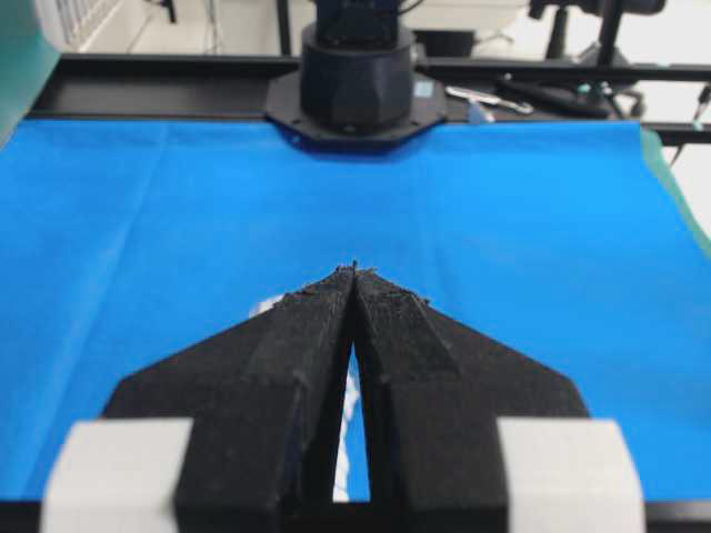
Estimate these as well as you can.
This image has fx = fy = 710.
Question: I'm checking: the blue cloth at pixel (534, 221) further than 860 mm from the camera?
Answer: no

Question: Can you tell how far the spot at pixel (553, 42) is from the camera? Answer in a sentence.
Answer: In camera coordinates, the spot at pixel (553, 42) has a depth of 2399 mm.

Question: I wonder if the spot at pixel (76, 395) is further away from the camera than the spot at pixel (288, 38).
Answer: no

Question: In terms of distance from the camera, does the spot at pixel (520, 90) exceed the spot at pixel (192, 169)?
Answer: yes

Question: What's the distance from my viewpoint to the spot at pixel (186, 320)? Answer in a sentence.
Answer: The spot at pixel (186, 320) appears at a camera distance of 144 mm.

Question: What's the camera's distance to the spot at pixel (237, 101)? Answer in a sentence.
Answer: The estimated depth of the spot at pixel (237, 101) from the camera is 851 mm.

